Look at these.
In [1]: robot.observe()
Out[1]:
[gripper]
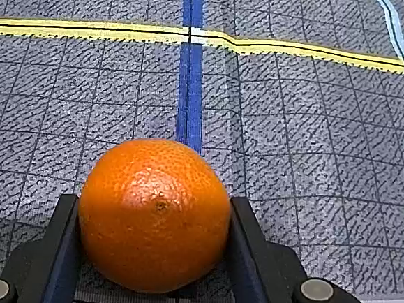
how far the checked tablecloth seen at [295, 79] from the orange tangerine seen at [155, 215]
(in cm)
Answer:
9.5 centimetres
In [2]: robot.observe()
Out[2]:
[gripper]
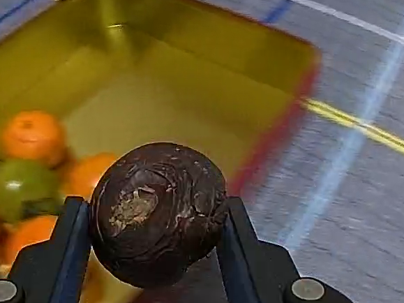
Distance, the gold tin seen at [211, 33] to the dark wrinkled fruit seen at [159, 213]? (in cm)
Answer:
19.6 centimetres
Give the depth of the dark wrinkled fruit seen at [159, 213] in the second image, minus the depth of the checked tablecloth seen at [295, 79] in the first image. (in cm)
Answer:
-6.2 centimetres
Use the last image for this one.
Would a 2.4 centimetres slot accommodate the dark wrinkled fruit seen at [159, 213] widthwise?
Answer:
no
